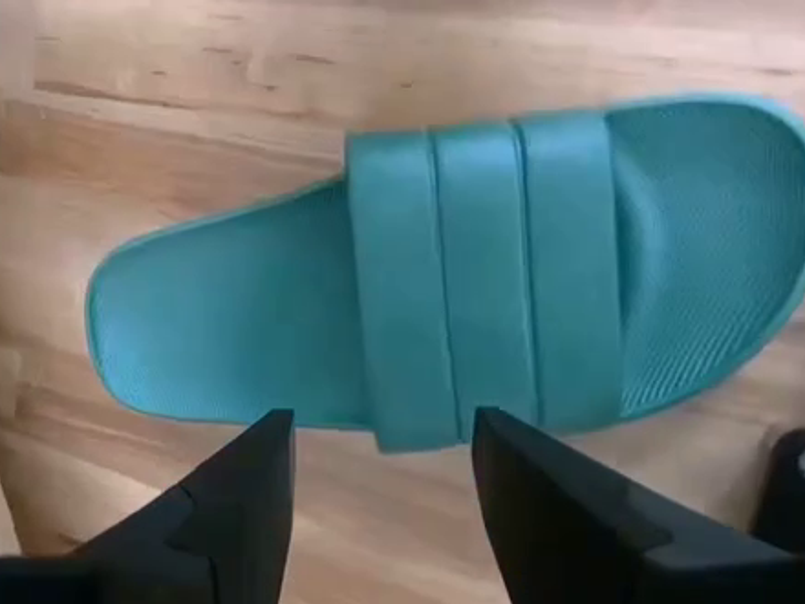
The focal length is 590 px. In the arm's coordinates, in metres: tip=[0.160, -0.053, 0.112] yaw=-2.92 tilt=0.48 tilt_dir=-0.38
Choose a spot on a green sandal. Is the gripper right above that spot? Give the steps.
Green sandal: pixel (471, 275)
Going straight down, the gripper lands at: (466, 374)
Offset right in the picture ≈ 0.001 m
Offset up in the picture ≈ 0.029 m
Picture right, in the arm's axes = (cos(yaw), sin(yaw)) = (cos(-2.92), sin(-2.92)) = (-0.976, -0.220)
Picture up, in the arm's axes = (-sin(yaw), cos(yaw)) = (0.220, -0.976)
Move = offset right × picture right + offset up × picture up = 0.001 × (-0.976, -0.220) + 0.029 × (0.220, -0.976) = (0.005, -0.029) m
Goal = tip + move = (0.160, -0.053) + (0.005, -0.029) = (0.165, -0.082) m
Length of the move = √(0.005² + (-0.029)²) = 0.029 m
Lined up (within 0.02 m)? 0.029 ≥ 0.02, so no
